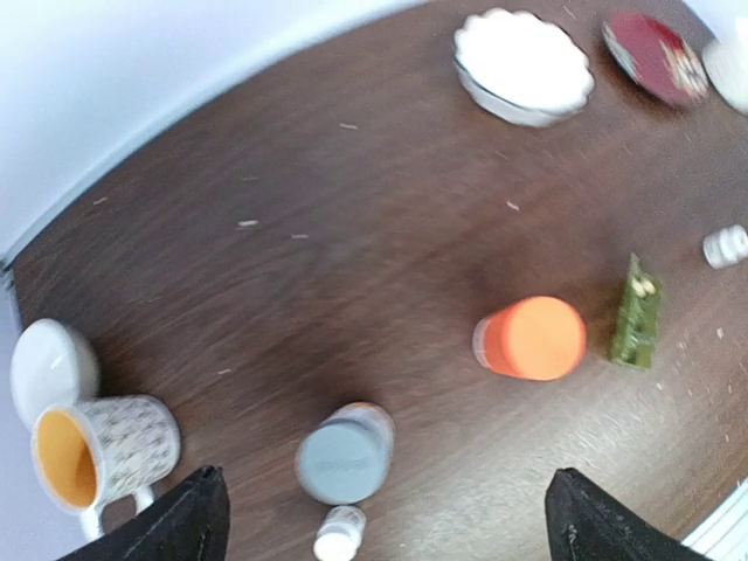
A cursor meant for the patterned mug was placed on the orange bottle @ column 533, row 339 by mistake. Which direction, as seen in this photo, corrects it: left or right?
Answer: left
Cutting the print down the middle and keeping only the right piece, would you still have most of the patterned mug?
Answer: no
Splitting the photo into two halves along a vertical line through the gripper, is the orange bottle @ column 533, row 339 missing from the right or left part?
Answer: left
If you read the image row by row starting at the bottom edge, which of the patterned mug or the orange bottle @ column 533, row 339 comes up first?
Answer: the patterned mug
